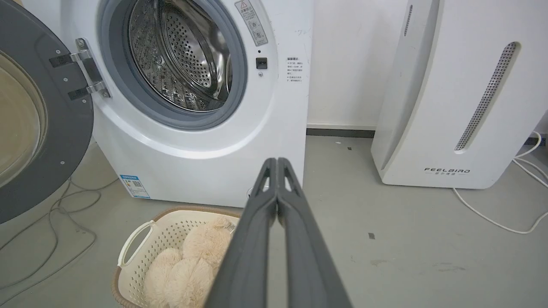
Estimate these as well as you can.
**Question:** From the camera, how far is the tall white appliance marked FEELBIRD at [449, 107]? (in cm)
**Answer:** 55.2 centimeters.

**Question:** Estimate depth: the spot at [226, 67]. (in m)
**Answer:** 0.796 meters.

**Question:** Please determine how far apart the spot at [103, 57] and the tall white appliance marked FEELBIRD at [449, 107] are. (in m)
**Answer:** 0.872 meters.

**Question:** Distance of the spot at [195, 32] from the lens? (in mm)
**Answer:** 765 millimeters.

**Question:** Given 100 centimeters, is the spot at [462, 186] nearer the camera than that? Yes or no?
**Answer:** Yes.

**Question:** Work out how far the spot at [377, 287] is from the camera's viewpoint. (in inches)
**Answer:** 20.2 inches.

